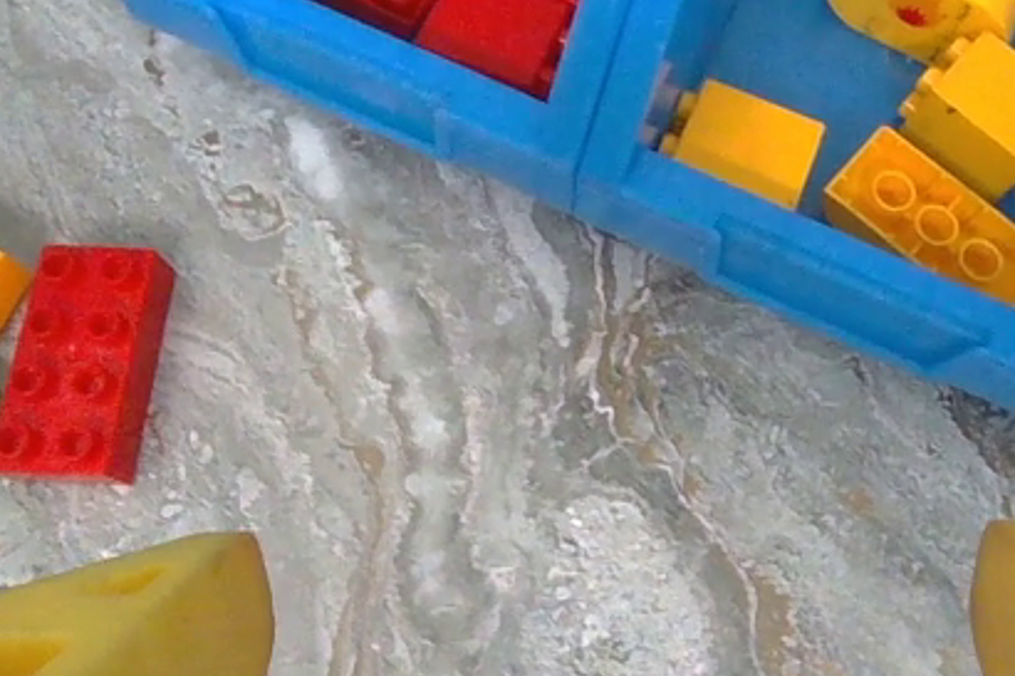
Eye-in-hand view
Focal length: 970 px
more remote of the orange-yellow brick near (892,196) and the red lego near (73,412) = the orange-yellow brick
